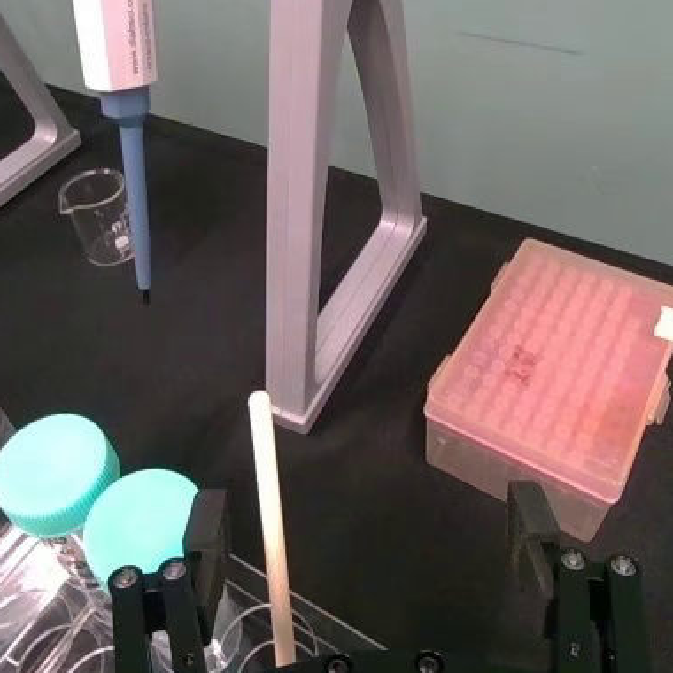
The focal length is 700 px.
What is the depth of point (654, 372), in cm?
29.8
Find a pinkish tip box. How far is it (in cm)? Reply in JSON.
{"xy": [551, 388], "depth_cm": 29.6}
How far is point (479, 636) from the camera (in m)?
0.276
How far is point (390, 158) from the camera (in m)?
0.383
